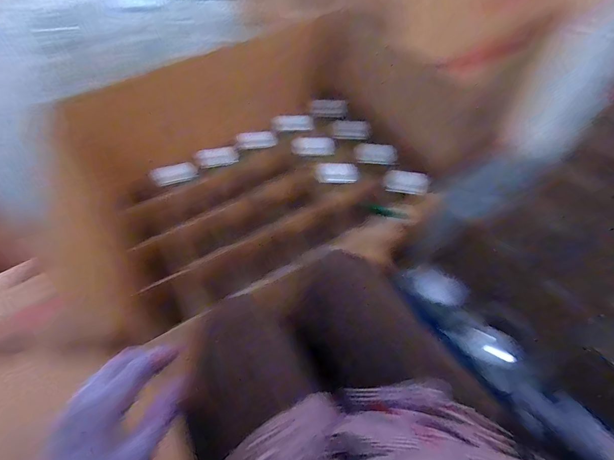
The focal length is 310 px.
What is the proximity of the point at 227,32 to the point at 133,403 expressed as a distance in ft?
8.11

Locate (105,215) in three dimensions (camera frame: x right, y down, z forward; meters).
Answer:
(-0.445, -0.032, 0.662)

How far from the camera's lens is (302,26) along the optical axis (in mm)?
1386

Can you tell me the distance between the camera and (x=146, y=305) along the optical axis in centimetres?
61.7

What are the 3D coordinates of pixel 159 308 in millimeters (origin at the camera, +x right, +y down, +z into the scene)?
(-306, 164, 625)

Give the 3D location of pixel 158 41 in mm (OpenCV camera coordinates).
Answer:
(-1032, -1304, 2109)

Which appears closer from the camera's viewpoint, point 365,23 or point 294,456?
point 294,456

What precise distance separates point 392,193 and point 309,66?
1.02 m

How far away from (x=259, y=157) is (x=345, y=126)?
234 millimetres

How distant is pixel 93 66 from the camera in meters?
2.03

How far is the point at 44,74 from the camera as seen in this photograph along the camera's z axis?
6.405ft

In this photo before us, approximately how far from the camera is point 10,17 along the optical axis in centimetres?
178.5

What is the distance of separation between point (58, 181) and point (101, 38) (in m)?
2.01

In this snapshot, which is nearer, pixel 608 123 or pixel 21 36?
pixel 608 123

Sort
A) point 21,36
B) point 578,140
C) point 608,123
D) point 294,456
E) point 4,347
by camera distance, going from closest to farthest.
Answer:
point 294,456 < point 4,347 < point 608,123 < point 578,140 < point 21,36

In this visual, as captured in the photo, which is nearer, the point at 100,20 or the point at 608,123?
the point at 608,123

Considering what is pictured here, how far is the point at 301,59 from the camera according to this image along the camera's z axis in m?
1.40

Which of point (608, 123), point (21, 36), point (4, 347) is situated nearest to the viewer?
point (4, 347)

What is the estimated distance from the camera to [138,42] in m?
2.09

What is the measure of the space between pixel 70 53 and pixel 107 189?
1975 millimetres

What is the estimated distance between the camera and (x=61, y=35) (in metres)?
1.90

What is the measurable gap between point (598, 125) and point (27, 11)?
2.81m

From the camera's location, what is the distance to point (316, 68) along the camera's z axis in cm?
142.8
